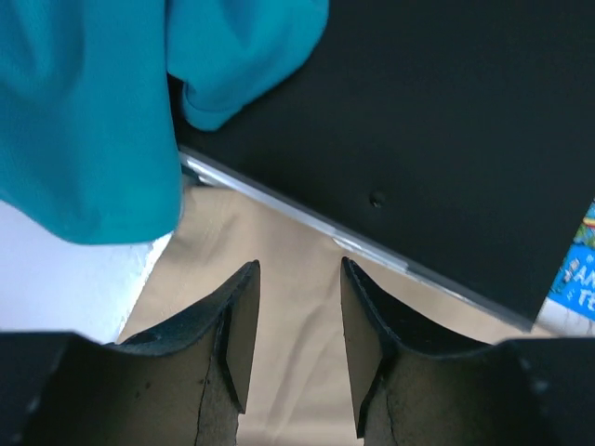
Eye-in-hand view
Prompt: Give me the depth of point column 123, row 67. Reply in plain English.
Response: It's about 12.6 cm away.

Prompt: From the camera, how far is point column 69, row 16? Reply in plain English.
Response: Somewhere near 11.1 cm.

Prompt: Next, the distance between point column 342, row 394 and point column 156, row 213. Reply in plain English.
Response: They're about 16.2 cm apart.

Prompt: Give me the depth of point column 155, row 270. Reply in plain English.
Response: The depth is 20.5 cm.

